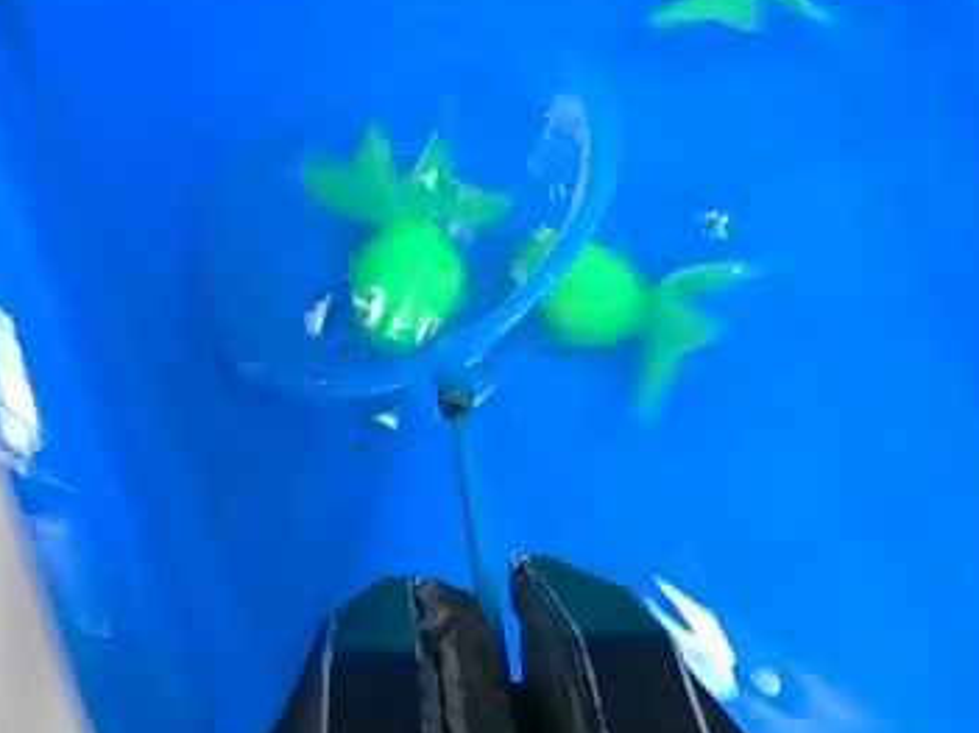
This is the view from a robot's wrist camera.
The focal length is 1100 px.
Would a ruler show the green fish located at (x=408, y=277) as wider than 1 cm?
Yes.

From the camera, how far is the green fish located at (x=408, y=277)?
It's about 170 mm away.

